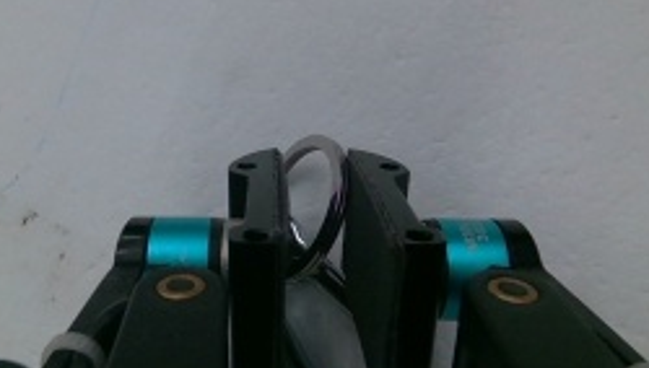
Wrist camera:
farther target (the spot at column 266, row 180, the spot at column 19, row 255) ... The spot at column 19, row 255
relative depth the spot at column 84, row 42 wrt the spot at column 330, row 270 ... 4.1 cm
the spot at column 398, row 117 depth from viewpoint ... 12.5 cm
the spot at column 94, row 63 depth value ... 14.4 cm
distance camera to the spot at column 84, row 211 ... 13.6 cm
3D distance between the spot at column 19, row 255 and the spot at column 84, row 211 ... 2.2 cm
